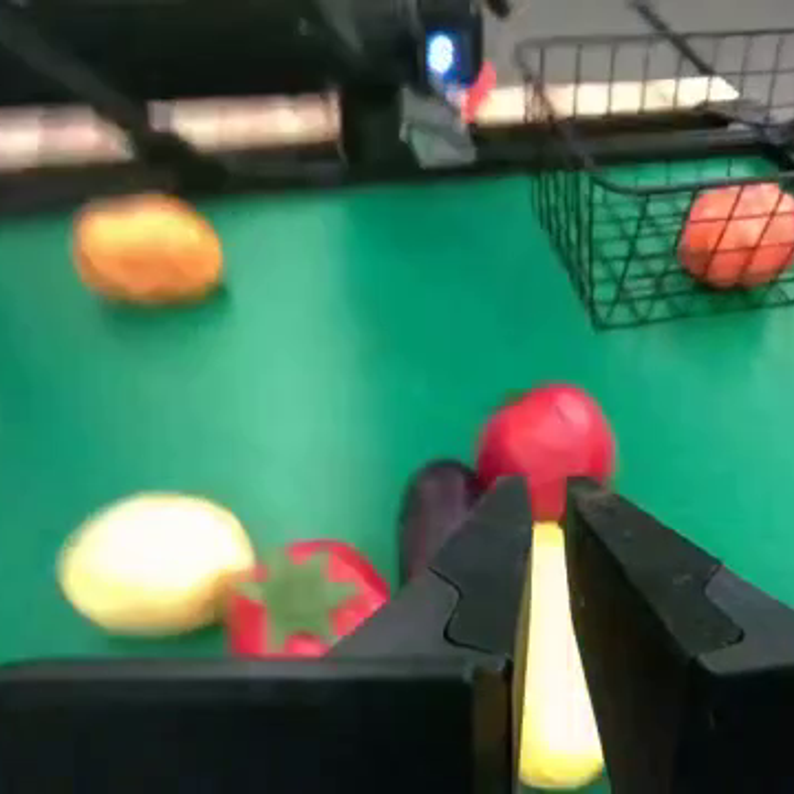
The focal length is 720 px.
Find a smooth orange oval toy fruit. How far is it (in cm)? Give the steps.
Location: (146, 239)
Endpoints: (148, 195), (148, 303)
Span in the image = 303 - 195 = 108 px
Physical span ≈ 7.2 cm
Depth = focal length × physical span / span in the image = 720 × 7.2 / 108 = 48.0 cm
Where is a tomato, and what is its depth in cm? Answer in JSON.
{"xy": [312, 594], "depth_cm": 27.2}
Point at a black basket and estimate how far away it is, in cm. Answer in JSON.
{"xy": [768, 133], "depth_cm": 66.4}
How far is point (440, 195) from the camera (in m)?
0.612
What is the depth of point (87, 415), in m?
0.420
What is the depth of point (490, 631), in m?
0.062
